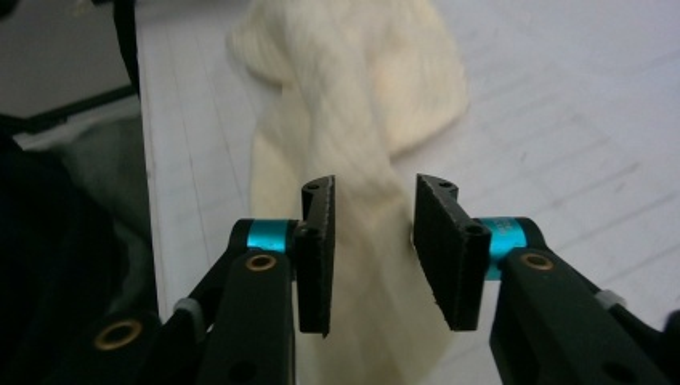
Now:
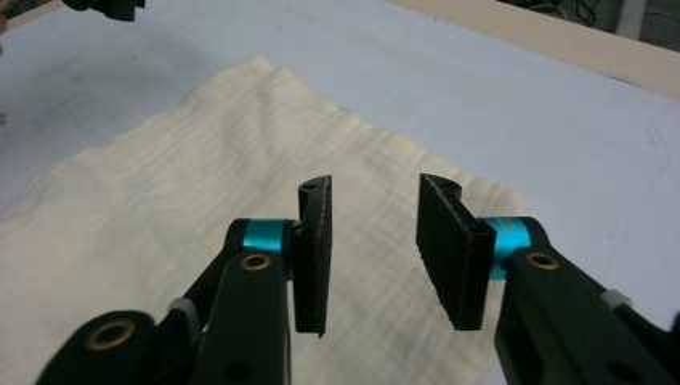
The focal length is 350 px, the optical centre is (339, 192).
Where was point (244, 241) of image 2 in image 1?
on the gripper
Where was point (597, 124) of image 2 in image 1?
out of view
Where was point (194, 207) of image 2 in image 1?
[491, 49]
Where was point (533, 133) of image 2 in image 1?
out of view
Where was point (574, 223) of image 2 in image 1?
out of view
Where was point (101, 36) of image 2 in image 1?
out of view
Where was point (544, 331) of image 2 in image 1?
on the gripper
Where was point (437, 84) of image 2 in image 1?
out of view
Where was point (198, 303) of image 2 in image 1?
on the gripper
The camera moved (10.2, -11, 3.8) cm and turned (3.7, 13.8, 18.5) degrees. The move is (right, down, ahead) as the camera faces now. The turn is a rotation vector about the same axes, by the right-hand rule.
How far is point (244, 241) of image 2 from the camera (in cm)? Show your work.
In image 1: it moves with the camera, so can't triangulate
Depth by eye ≈ 7.7 cm
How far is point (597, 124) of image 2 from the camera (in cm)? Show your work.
In image 1: out of view, so can't triangulate
Depth by eye ≈ 22.1 cm
